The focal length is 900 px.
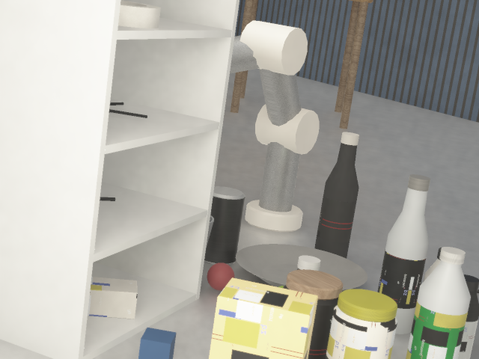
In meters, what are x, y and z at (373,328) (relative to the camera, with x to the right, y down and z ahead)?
(0.152, 0.170, 1.024)

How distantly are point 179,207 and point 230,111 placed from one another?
1.842 metres

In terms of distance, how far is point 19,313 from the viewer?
109.6 cm

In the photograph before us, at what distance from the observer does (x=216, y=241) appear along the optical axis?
1489 millimetres

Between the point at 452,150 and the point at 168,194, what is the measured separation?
5.957ft

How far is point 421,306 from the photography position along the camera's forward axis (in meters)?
1.125

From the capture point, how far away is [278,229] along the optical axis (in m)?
1.741

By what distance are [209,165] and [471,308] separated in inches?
16.21

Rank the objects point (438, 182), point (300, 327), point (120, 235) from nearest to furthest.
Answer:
point (300, 327)
point (120, 235)
point (438, 182)

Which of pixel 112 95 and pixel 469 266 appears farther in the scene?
pixel 469 266

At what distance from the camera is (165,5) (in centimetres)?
128.3

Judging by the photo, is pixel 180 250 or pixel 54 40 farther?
pixel 180 250

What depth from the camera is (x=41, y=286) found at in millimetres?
1075

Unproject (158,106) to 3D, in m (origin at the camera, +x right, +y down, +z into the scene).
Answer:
(-0.119, -0.107, 1.313)

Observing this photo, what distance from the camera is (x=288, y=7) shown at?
4.504m

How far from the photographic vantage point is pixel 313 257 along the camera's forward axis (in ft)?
4.015

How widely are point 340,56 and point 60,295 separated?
3.353 metres
